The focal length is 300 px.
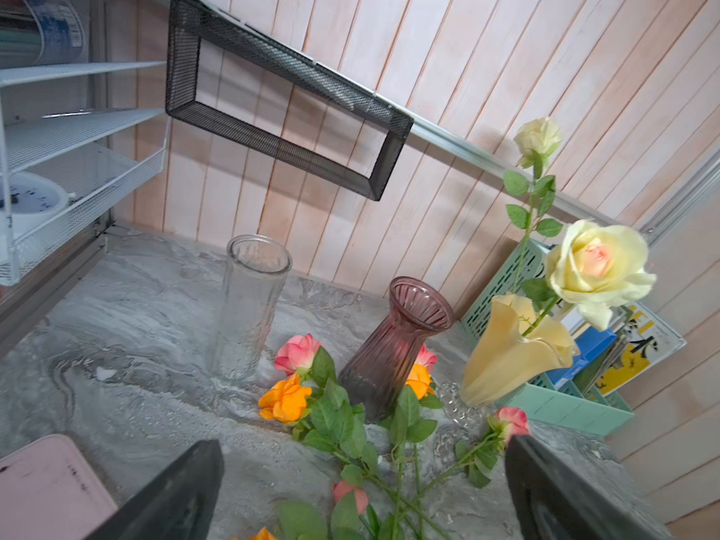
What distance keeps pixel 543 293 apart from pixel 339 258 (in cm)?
47.0

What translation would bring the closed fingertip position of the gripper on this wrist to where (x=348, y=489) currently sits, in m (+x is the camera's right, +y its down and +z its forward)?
(-0.016, 0.198, 0.268)

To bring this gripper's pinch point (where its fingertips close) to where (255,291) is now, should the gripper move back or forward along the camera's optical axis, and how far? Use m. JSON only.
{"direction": "forward", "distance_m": 0.265}

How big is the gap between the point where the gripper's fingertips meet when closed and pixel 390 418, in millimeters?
424

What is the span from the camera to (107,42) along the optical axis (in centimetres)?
47.3

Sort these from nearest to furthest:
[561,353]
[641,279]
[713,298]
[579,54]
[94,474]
[641,279], [94,474], [561,353], [579,54], [713,298]

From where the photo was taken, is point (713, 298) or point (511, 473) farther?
point (713, 298)

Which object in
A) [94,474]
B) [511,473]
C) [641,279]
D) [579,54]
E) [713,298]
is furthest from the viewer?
[713,298]

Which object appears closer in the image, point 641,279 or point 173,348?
point 641,279

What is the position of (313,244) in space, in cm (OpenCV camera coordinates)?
(-10.8, -5.5, 70.3)

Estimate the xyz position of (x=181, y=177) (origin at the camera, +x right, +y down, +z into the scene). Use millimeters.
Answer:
(-348, -169, 599)

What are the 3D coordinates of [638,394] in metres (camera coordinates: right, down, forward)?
(0.652, 0.272, 0.691)

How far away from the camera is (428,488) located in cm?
42.0

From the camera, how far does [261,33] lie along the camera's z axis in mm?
446

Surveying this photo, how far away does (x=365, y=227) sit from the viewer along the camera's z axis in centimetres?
69.8

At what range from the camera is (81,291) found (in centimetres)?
45.6

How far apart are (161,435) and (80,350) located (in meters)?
0.158

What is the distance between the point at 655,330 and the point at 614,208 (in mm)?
281

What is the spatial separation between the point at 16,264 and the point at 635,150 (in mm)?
1033

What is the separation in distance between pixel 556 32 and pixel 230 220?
70.2cm

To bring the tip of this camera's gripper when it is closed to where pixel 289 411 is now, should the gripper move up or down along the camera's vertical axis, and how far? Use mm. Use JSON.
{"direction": "down", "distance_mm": 125}

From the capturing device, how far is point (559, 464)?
0.247 ft

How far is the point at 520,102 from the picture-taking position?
1.956 ft

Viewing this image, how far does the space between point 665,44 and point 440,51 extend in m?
0.427

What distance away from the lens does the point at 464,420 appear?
54.6cm

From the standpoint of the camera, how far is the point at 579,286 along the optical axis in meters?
0.265
